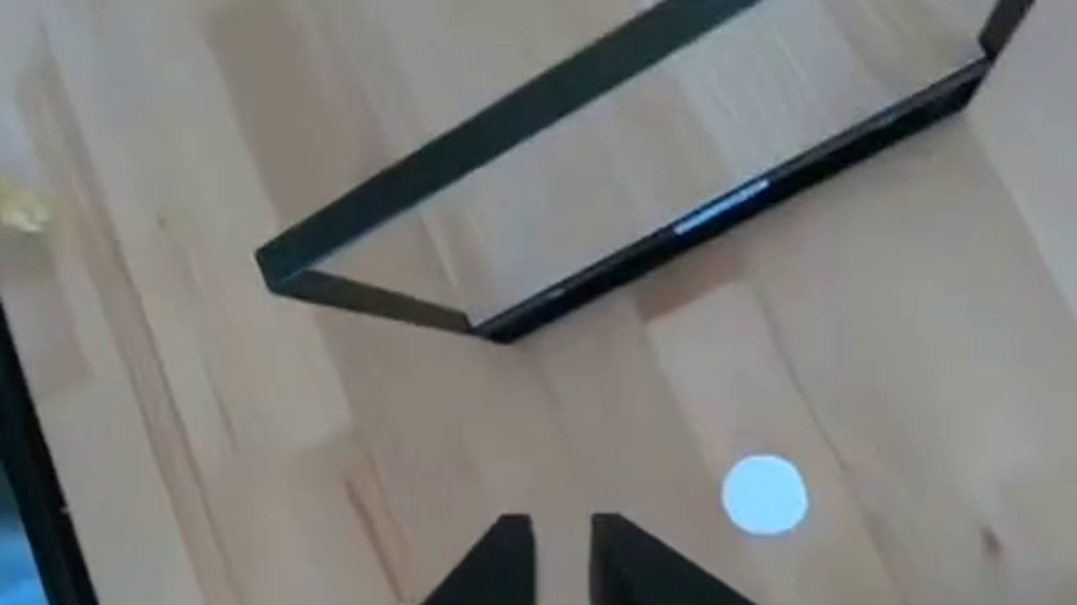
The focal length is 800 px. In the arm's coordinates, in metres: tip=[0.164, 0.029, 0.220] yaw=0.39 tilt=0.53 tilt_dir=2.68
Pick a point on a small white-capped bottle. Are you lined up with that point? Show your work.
Small white-capped bottle: pixel (766, 495)
Where the gripper would land: (721, 474)
Offset right in the picture ≈ 0.017 m
Offset up in the picture ≈ -0.008 m
Picture right, in the arm's axes = (cos(yaw), sin(yaw)) = (cos(0.39), sin(0.39)) = (0.925, 0.380)
Picture up, in the arm's axes = (-sin(yaw), cos(yaw)) = (-0.380, 0.925)
Move = offset right * picture right + offset up * picture up = 0.017 * (0.925, 0.380) + (-0.008) * (-0.380, 0.925) = (0.019, -0.001) m
New position = tip + move = (0.164, 0.029) + (0.019, -0.001) = (0.183, 0.028) m
Length of the move = sqrt(0.019^2 + (-0.001)^2) = 0.019 m
Lined up (within 0.02 m)? 0.019 < 0.02, so yes
